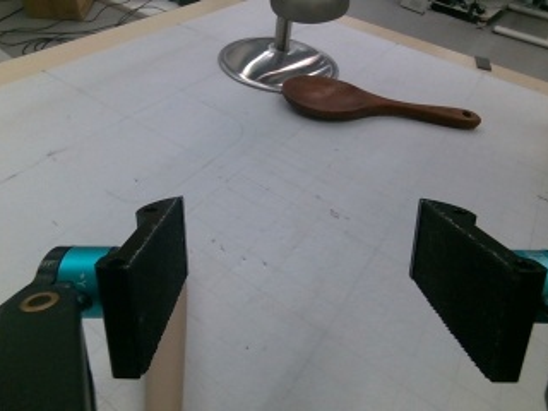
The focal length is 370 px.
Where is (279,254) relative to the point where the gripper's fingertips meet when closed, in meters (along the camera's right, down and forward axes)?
(-0.002, 0.026, 0.142)

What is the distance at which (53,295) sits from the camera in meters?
0.07

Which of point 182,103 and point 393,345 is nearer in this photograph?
point 393,345

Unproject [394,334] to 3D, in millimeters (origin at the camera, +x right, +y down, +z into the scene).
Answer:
(72, 78, 224)

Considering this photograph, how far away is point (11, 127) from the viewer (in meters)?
0.32

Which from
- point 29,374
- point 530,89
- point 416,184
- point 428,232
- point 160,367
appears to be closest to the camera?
point 29,374

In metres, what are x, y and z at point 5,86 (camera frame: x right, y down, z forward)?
(-0.267, -0.118, 0.359)

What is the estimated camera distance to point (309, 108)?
0.37m

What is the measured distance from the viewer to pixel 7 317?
0.06 metres

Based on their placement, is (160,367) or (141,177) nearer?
(160,367)

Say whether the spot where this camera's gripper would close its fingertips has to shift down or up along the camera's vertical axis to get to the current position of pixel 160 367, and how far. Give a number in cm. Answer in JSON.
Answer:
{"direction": "down", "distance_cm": 7.1}

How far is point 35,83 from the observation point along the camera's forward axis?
36.8 centimetres

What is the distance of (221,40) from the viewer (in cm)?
49.3

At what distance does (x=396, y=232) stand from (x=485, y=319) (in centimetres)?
21.3

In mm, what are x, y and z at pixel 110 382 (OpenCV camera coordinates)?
(-83, 90, 185)

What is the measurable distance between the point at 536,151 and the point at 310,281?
0.31 meters

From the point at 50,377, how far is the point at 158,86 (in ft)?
1.27

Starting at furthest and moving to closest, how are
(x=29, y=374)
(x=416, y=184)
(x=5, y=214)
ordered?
(x=416, y=184), (x=5, y=214), (x=29, y=374)

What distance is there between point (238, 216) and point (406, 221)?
131mm

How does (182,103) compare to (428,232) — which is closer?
(428,232)

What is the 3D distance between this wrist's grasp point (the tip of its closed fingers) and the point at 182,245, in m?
0.03

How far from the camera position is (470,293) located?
8.2 cm

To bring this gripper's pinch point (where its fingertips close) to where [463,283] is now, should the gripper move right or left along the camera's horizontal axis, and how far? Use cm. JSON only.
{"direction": "right", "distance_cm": 3.6}

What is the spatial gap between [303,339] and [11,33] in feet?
7.11

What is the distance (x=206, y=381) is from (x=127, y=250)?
0.14m

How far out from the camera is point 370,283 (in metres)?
0.25

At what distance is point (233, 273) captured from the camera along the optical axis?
0.24 metres
